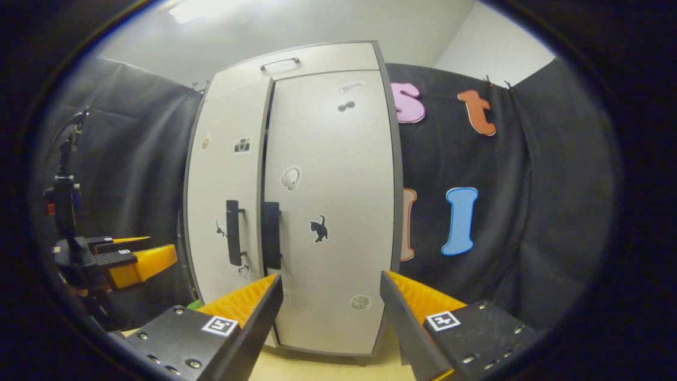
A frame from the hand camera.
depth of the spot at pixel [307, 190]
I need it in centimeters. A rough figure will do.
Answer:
I'd say 37 centimeters.
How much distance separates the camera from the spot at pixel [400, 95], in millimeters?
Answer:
The camera is 706 millimeters from the spot at pixel [400, 95].
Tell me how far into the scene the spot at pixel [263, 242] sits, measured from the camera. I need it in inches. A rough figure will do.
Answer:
The spot at pixel [263, 242] sits about 15 inches away.
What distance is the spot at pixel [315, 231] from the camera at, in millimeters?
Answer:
Looks like 357 millimeters.
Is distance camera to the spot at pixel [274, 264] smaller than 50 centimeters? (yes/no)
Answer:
yes
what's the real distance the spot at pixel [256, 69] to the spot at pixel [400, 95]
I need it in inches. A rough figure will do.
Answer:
They're about 23 inches apart.
